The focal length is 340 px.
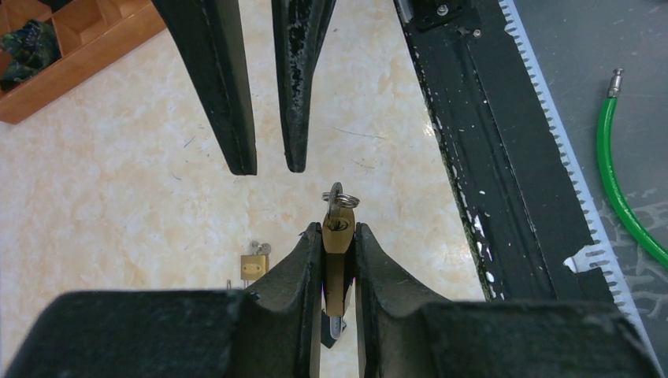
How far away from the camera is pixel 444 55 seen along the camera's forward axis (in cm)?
42.3

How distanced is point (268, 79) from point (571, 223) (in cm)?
41.5

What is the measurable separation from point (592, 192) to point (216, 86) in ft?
1.364

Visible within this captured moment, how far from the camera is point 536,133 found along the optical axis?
38.2cm

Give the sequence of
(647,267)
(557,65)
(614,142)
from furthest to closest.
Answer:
(557,65) > (614,142) > (647,267)

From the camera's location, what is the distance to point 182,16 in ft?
0.208

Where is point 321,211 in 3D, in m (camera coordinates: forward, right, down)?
(0.433, -0.024, 0.028)

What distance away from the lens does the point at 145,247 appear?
48.4 centimetres

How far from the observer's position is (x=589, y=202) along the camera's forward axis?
0.361 meters

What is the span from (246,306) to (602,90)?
1.546 ft

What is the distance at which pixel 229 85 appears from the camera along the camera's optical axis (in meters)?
0.078

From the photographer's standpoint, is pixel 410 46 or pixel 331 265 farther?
pixel 410 46

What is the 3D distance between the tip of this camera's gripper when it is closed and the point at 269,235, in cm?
31.1

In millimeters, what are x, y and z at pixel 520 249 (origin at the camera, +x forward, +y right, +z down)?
(372, 199, 66)

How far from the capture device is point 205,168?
482 mm

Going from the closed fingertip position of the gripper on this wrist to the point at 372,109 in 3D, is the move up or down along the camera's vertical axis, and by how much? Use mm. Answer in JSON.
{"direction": "up", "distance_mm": 121}

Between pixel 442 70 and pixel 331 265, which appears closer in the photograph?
pixel 331 265

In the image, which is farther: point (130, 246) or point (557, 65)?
point (130, 246)

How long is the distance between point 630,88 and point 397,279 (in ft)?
1.429

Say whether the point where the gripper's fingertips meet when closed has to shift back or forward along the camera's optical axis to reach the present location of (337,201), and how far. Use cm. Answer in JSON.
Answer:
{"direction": "back", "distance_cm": 2.4}

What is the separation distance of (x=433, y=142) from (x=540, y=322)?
15.72 inches

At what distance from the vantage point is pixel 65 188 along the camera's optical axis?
536 millimetres

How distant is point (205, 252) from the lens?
0.461 meters

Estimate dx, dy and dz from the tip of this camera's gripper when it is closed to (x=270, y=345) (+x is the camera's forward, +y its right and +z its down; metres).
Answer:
(-0.103, -0.009, 0.002)

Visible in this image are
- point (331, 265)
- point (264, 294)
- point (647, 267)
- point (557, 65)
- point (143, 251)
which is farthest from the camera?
point (143, 251)

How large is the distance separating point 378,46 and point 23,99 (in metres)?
0.571

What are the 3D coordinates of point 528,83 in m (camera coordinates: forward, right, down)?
(0.392, 0.219, -0.123)
